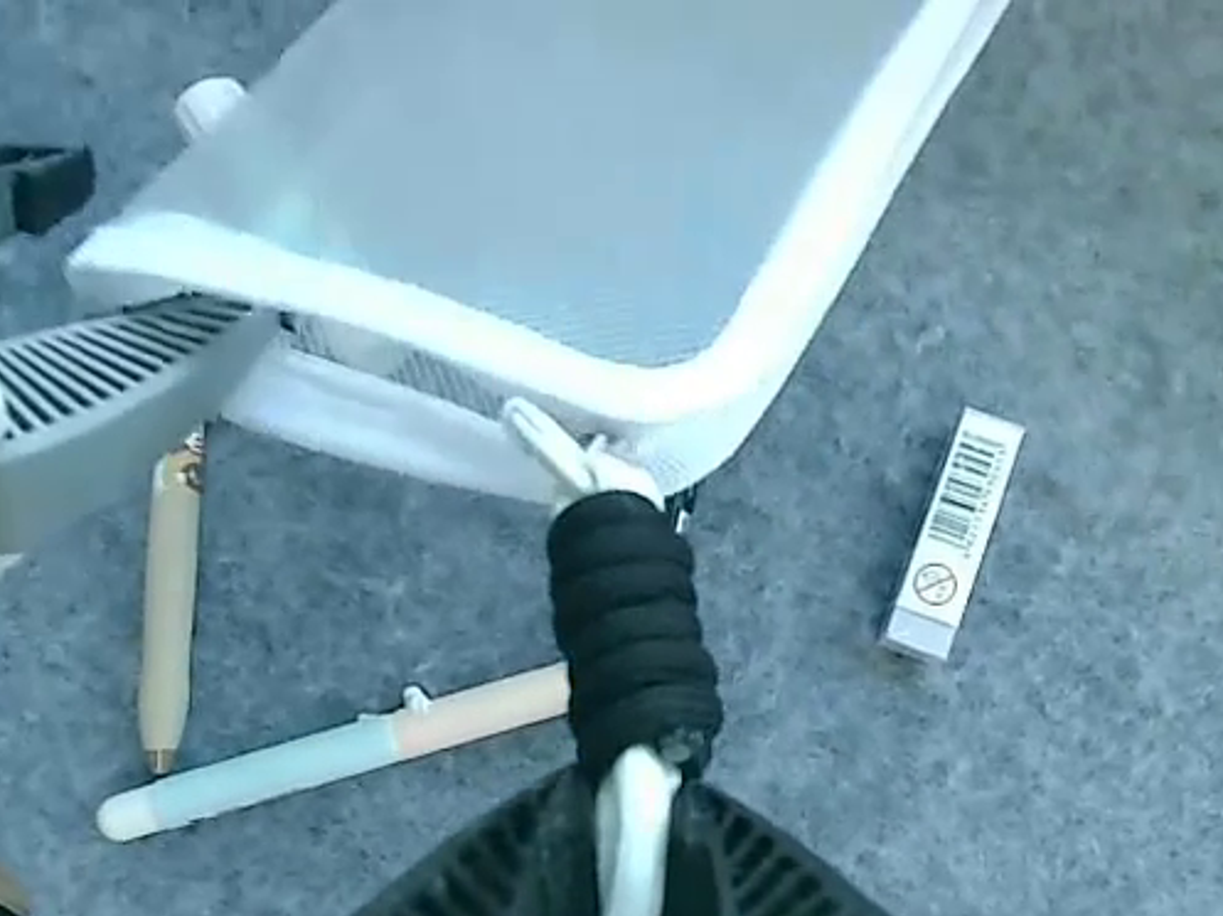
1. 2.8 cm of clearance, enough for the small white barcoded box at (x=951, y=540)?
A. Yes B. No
A
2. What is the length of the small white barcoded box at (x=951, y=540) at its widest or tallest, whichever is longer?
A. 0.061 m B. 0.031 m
A
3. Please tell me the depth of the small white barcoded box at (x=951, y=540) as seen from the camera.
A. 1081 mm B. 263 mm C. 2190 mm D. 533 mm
B
